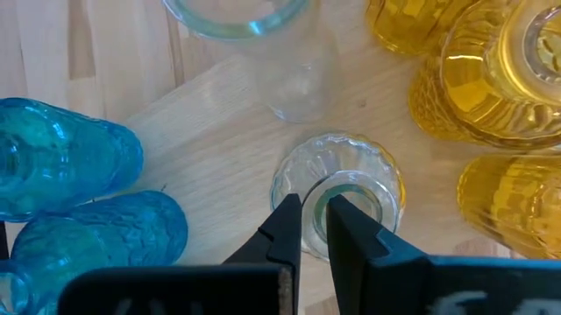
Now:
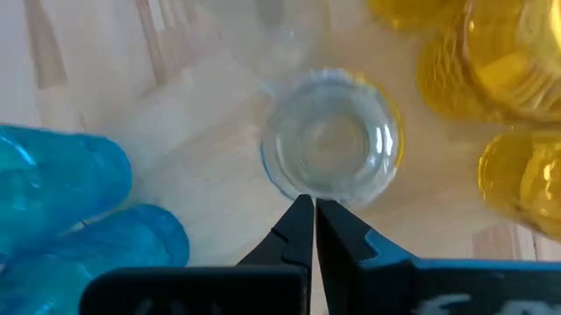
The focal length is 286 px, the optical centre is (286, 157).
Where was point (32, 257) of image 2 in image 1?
[53, 220]
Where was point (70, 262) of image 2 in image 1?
[84, 227]
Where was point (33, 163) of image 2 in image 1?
[66, 140]
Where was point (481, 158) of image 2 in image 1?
[461, 176]
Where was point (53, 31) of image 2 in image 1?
[89, 30]
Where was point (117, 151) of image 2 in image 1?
[133, 140]
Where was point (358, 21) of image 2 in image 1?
[359, 43]
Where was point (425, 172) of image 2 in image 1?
[410, 185]
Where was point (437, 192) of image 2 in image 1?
[420, 205]
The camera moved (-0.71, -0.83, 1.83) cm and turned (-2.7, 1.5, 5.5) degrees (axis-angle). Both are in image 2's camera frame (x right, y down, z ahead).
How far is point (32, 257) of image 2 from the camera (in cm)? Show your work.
Same point in image 1: (53, 220)
Lens distortion: small
Corrected for the turn = (53, 220) rotated by (2.7, -1.5, -5.5) degrees = (50, 230)
Disparity in y = 230 - 257 = -27 px
Pixels from centre = 230 - 157 = 73 px
Depth = (focal length * move down - pixels from centre * move ahead) / disparity = (286 * (-0.83) - 73 * 1.83) / (-27) = (-237.38 - 133.59) / (-27) = -370.97 / (-27) = 13.7 cm
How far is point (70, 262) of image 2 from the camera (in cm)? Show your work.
Same point in image 1: (84, 227)
Lens distortion: small
Corrected for the turn = (84, 227) rotated by (2.7, -1.5, -5.5) degrees = (82, 233)
Disparity in y = 233 - 262 = -29 px
Pixels from centre = 233 - 157 = 76 px
Depth = (focal length * move down - pixels from centre * move ahead) / disparity = (286 * (-0.83) - 76 * 1.83) / (-29) = (-237.38 - 139.08) / (-29) = -376.46 / (-29) = 13.0 cm
